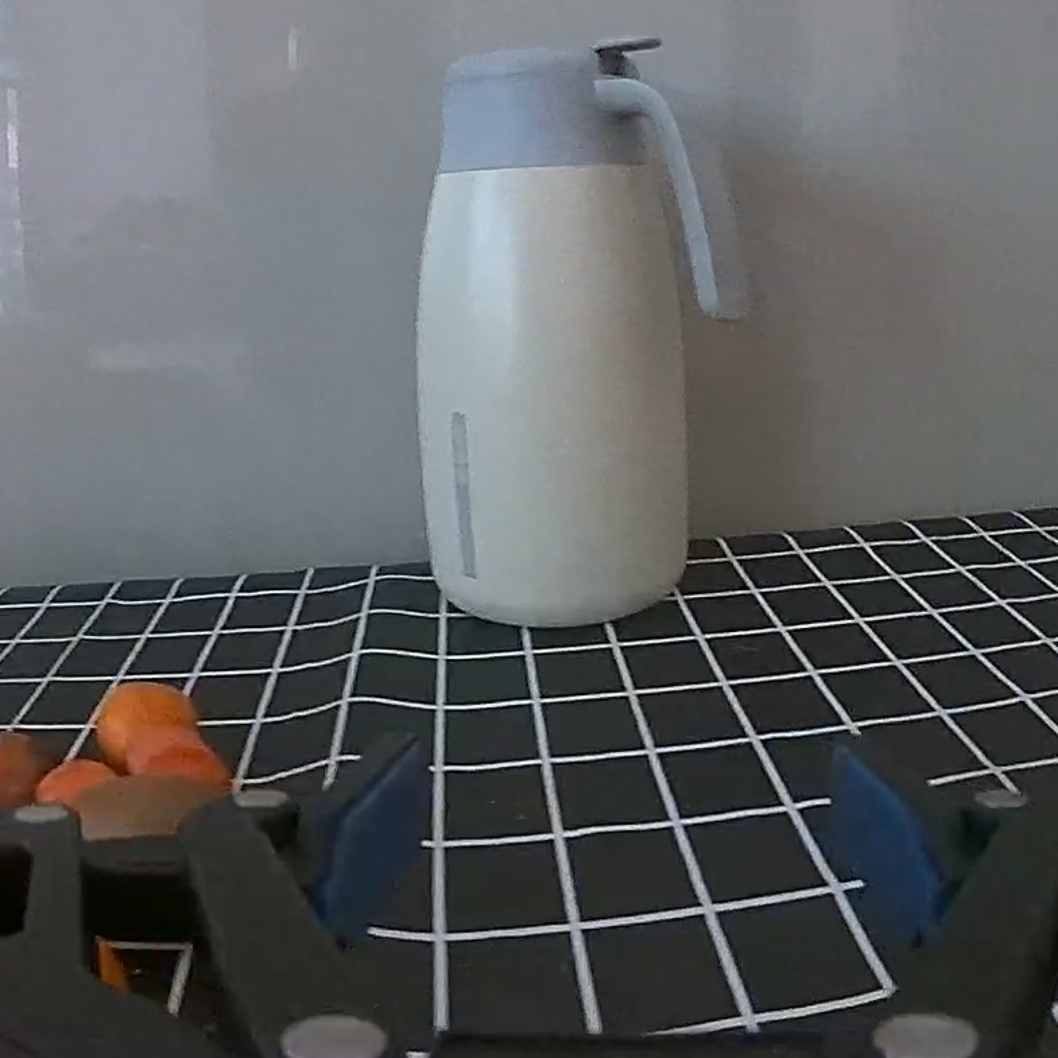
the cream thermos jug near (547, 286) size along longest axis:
25.2 centimetres.
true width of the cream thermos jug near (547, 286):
11.8 centimetres.
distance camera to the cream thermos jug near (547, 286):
41.3 centimetres.
